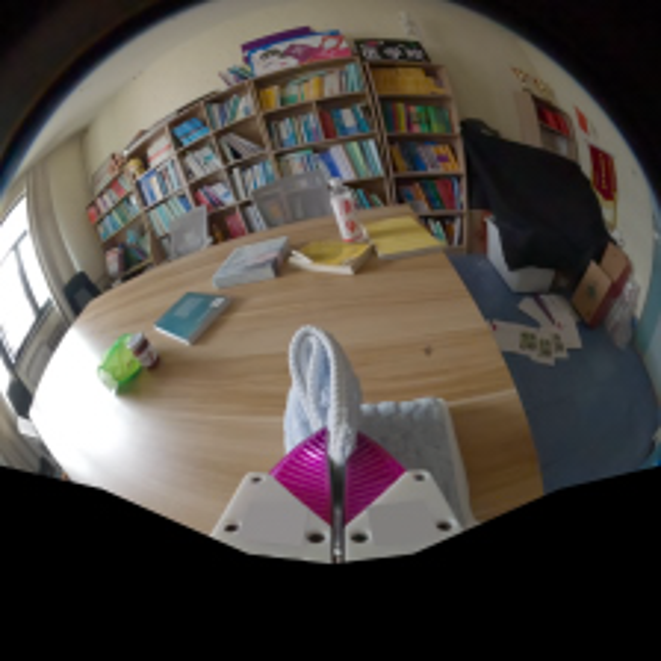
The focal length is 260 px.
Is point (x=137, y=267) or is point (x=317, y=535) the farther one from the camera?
Point (x=137, y=267) sits farther back.
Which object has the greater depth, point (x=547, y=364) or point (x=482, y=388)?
I think point (x=547, y=364).
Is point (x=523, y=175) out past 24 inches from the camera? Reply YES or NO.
YES
